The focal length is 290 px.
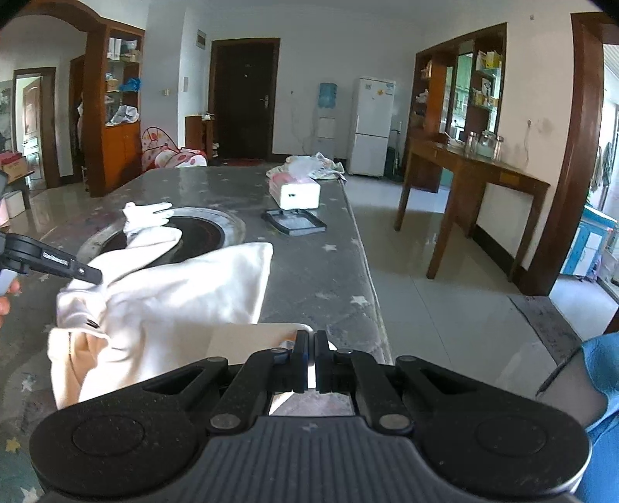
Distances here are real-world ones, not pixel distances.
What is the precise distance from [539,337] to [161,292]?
1811 mm

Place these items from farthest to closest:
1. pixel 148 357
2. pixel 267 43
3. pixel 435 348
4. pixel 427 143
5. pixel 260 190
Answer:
pixel 267 43
pixel 427 143
pixel 435 348
pixel 260 190
pixel 148 357

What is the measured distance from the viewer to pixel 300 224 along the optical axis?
0.529 metres

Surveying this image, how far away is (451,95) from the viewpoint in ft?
9.749

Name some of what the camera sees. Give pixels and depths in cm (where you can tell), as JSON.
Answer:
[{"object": "crumpled bag", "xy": [313, 165], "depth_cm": 60.1}, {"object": "wooden side table", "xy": [476, 182]}, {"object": "garment", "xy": [186, 302], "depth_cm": 30.5}]

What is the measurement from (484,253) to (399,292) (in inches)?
45.13

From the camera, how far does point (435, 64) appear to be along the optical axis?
9.449 ft

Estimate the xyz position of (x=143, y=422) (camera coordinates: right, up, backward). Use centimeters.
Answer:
(-3.6, -3.4, -4.8)

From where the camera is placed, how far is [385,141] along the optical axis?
3.613 m

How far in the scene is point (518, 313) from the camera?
1431mm

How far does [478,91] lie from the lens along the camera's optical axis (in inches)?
82.70

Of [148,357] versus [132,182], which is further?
[132,182]

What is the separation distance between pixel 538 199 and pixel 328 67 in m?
3.431

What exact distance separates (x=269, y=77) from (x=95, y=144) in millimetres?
2641

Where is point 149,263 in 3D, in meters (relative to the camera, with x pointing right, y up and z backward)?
(-0.241, 0.007, -0.385)

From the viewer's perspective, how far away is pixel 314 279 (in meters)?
0.384

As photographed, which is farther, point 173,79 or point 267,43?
point 267,43

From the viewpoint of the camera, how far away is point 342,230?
0.529 metres
